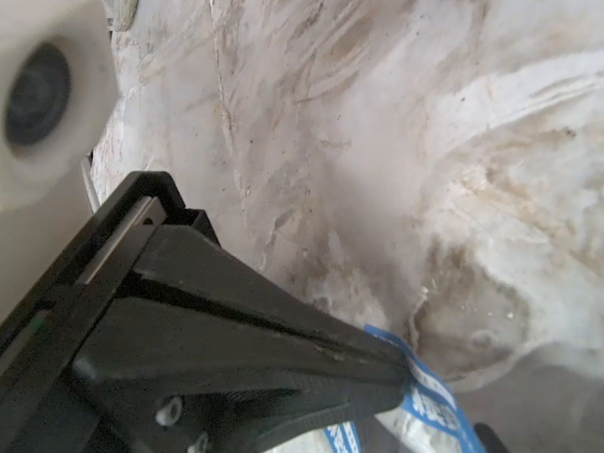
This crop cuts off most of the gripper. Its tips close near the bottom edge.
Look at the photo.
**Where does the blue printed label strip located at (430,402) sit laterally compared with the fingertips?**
Right by 0.7 inches.

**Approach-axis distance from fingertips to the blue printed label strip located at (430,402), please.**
0.8 inches.

